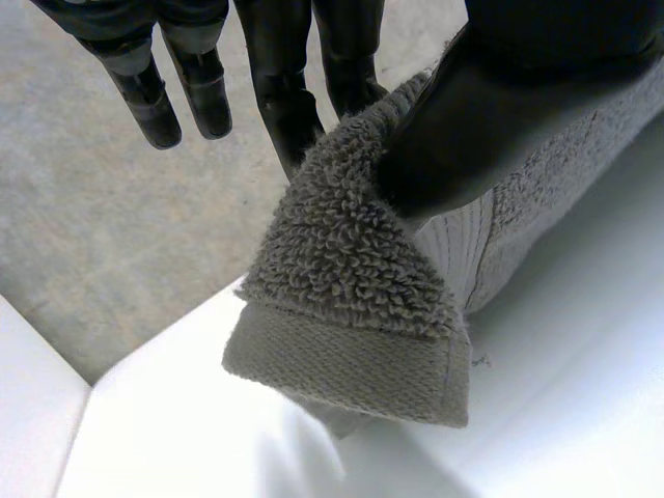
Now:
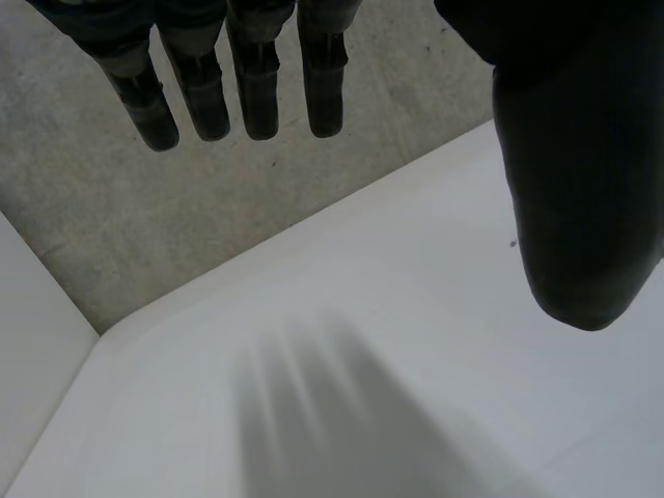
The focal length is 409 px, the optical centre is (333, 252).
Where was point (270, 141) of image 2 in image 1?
[240, 181]
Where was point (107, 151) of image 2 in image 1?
[85, 207]
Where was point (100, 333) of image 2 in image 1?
[91, 384]
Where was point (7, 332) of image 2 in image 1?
[10, 393]
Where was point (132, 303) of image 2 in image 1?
[120, 350]
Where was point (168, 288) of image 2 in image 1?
[155, 331]
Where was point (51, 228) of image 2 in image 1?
[34, 287]
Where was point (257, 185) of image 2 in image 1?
[231, 223]
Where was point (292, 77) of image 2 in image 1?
[254, 122]
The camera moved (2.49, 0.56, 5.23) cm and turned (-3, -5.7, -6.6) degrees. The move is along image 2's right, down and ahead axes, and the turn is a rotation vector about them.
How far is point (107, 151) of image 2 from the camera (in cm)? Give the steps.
In image 1: (85, 207)
Lens distortion: small
Without the rotation = (85, 207) rotated by (3, 5.7, 6.6) degrees = (143, 163)
Parallax in x = 143 - 107 = 36 px
Pixels from centre = 143 - 333 = -190 px
Depth = (focal length * move right - pixels from centre * move ahead) / parallax = (409 * 2.49 - (-190) * 5.23) / 36 = (1018.41 - (-993.7)) / 36 = 2012.11 / 36 = 55.9 cm
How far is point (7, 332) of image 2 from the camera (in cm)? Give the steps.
In image 1: (10, 393)
Lens distortion: small
Without the rotation = (10, 393) rotated by (3, 5.7, 6.6) degrees = (64, 328)
Parallax in x = 64 - 7 = 57 px
Pixels from centre = 64 - 333 = -269 px
Depth = (focal length * move right - pixels from centre * move ahead) / parallax = (409 * 2.49 - (-269) * 5.23) / 57 = (1018.41 - (-1406.87)) / 57 = 2425.28 / 57 = 42.5 cm
